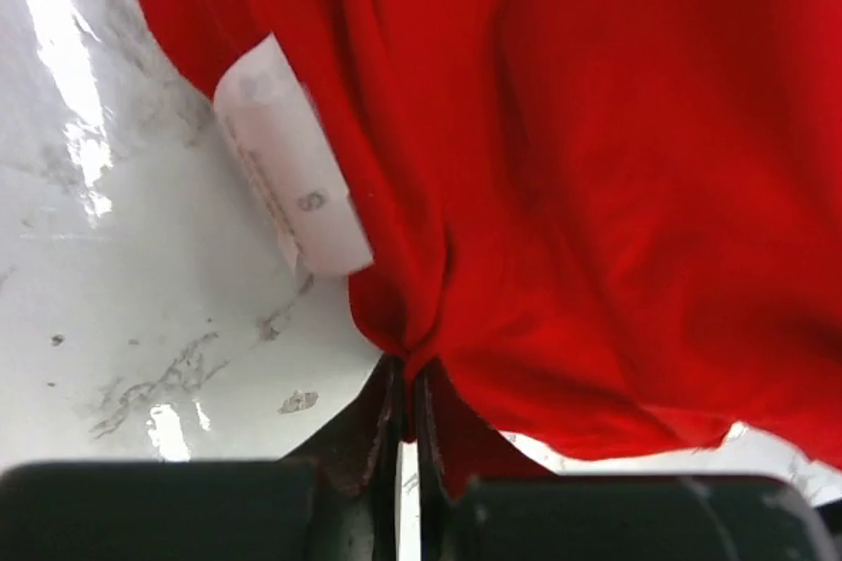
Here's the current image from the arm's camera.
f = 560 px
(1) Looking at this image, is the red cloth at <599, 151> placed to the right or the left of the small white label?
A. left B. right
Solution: B.
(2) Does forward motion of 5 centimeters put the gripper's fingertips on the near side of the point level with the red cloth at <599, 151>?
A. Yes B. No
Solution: B.
